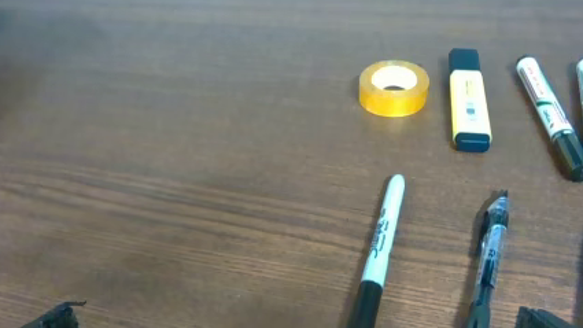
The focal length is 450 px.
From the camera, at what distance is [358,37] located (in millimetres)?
447

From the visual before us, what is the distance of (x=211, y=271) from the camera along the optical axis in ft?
0.859

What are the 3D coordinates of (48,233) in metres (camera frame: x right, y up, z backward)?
(-0.158, -0.046, -0.292)

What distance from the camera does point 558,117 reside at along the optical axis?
0.314 meters

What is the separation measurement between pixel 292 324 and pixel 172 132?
0.192 m

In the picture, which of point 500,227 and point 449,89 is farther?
point 449,89

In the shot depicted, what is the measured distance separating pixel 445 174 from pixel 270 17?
0.941 ft

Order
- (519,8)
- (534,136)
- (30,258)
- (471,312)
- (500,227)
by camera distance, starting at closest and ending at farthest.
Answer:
(471,312)
(500,227)
(30,258)
(534,136)
(519,8)

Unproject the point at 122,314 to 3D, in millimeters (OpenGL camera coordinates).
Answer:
(-93, -83, -246)

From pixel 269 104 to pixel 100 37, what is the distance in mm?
237

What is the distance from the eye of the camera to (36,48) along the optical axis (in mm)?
481

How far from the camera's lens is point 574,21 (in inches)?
17.36

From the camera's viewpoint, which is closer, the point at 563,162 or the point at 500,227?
the point at 500,227

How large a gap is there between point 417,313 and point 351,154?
0.128m

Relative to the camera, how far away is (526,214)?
0.894ft

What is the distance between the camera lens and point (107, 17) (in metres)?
0.525

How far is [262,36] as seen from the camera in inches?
18.29

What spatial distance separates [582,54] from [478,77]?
0.128 metres

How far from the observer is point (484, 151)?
1.035ft

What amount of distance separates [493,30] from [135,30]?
0.377 metres

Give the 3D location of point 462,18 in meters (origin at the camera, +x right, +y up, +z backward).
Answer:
(0.179, 0.152, -0.460)

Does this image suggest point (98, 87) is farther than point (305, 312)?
Yes

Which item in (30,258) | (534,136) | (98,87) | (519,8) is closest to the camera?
(30,258)
